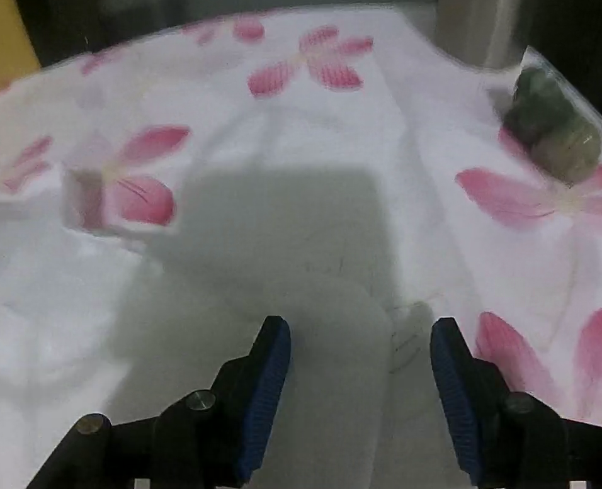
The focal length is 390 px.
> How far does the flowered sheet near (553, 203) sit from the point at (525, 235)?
2.8 centimeters
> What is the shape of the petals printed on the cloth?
The printed petals are elongated ovals, some with tapered ends.
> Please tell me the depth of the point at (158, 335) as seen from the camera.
13.9 centimeters
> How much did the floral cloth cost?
The price of the cloth cannot be determined from the photo.
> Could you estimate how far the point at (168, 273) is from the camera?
15.6 centimeters
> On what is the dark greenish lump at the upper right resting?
It is resting on the white cloth with the pink floral print.
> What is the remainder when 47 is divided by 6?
The remainder when 47 is divided by 6 is 5.
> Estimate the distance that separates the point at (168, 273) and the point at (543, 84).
20.4 centimeters
